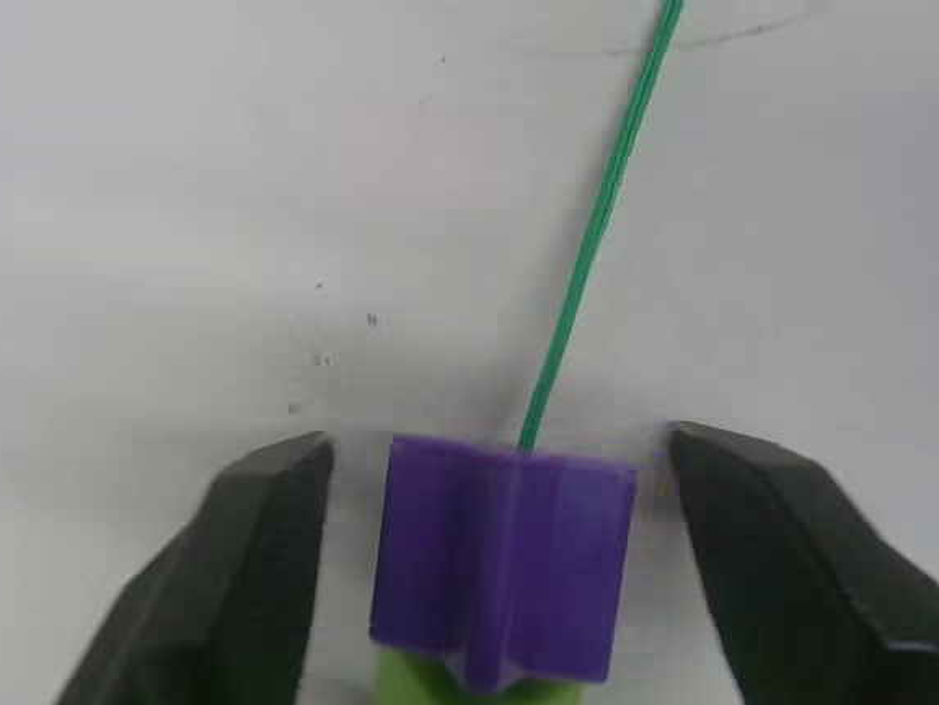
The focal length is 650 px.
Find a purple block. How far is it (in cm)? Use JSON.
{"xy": [501, 539], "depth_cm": 7.5}
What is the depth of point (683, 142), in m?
0.102
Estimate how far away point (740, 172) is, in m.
0.101
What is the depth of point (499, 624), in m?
0.073
